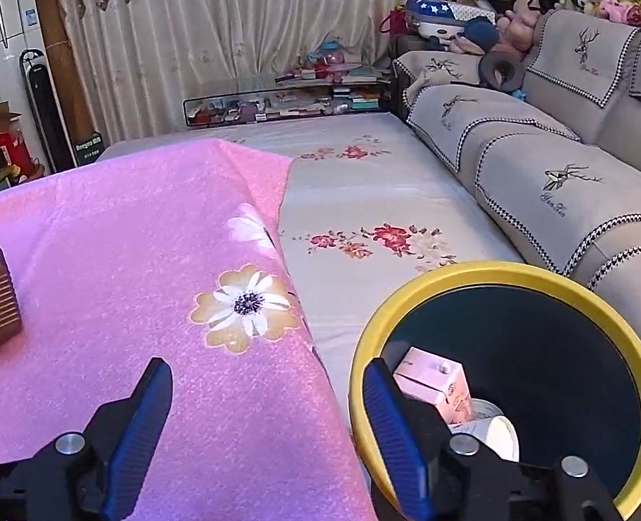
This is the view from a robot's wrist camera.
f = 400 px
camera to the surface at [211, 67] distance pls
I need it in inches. 93.6 inches
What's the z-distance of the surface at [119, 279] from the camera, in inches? 9.2 inches
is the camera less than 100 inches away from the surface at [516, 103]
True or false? true
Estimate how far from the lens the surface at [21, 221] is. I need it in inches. 11.9 inches
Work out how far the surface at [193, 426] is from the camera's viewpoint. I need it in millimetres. 153 millimetres
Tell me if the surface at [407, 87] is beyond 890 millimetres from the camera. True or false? true
